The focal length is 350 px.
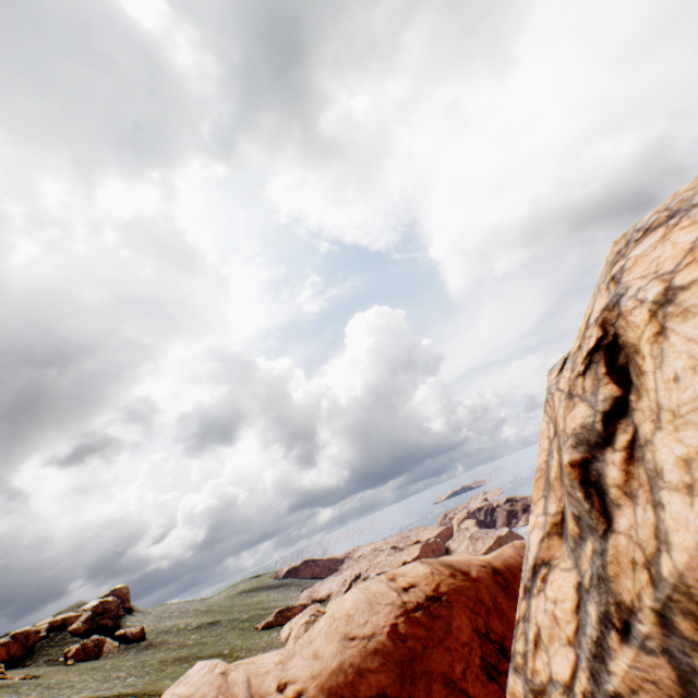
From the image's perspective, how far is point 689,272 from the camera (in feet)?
17.6

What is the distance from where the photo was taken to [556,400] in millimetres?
8297

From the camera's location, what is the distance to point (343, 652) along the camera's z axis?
11.7 meters

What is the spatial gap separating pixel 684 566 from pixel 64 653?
325 ft

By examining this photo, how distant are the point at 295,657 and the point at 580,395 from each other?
45.1ft

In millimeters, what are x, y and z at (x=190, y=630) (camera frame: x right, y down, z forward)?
(-34585, 61444, 76062)

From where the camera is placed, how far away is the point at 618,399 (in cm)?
651

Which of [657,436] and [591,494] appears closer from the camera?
[657,436]

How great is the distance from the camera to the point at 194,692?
42.1 ft

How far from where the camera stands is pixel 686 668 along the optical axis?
4594 mm

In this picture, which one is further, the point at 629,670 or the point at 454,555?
the point at 454,555

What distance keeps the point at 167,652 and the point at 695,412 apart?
298 ft

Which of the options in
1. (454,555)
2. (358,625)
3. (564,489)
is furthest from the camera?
(454,555)

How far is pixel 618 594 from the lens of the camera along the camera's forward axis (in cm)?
557

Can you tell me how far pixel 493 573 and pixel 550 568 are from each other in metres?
8.35

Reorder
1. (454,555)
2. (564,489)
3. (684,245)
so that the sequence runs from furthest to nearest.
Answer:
(454,555) > (564,489) > (684,245)

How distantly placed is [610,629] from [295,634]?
70.4 meters

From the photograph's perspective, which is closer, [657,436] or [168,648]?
[657,436]

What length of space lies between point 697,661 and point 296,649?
13172 millimetres

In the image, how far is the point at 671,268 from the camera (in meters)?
5.82

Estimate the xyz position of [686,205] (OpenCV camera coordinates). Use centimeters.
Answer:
(607, -258, 627)

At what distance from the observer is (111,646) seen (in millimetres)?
67438

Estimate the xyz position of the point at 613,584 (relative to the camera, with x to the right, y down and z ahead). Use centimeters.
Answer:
(436, 387, 575)
